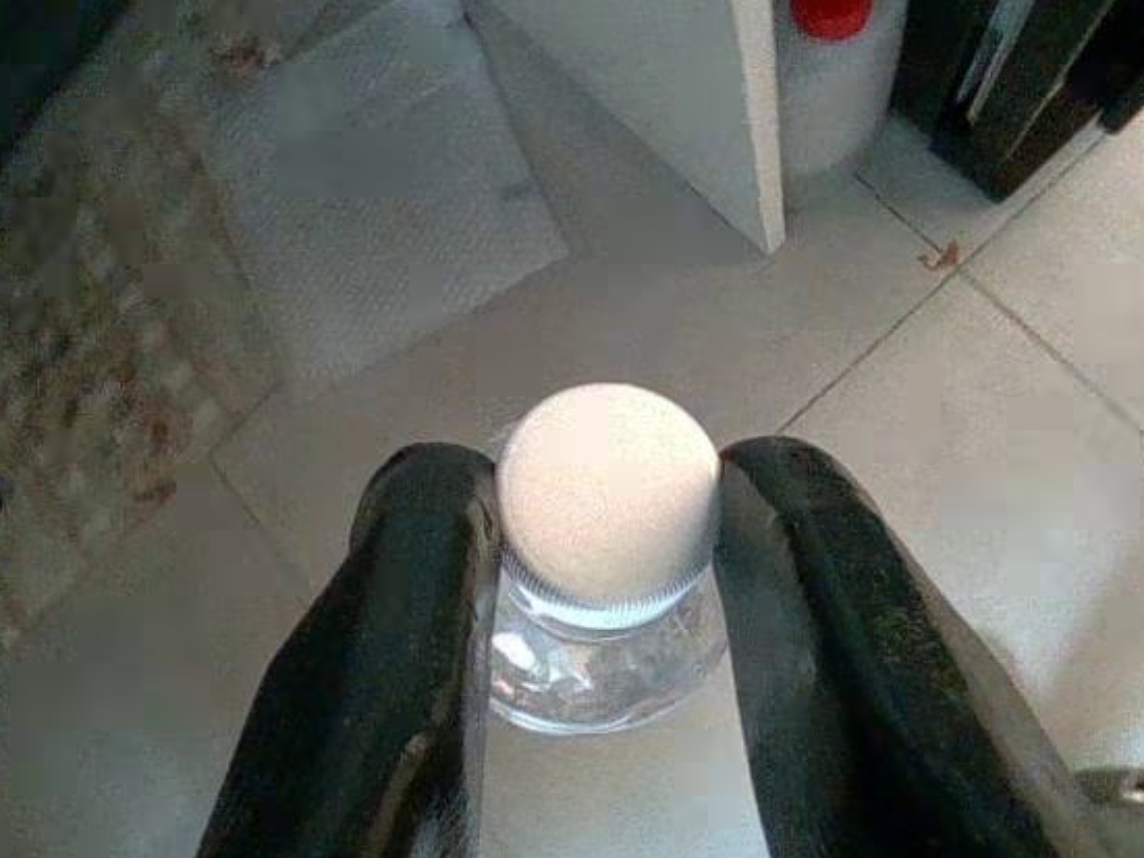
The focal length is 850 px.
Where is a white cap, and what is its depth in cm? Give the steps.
Location: (609, 470)
Opposite edges: (608, 385), (608, 626)
Apparent size = 626 − 385 = 241 px
Physical size ≈ 2.8 cm
Distance from the camera = focal length × physical size ÷ apparent size = 850 × 2.8 ÷ 241 = 9.9 cm
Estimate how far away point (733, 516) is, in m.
0.09
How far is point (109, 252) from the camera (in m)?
0.87
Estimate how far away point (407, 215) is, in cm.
76.4
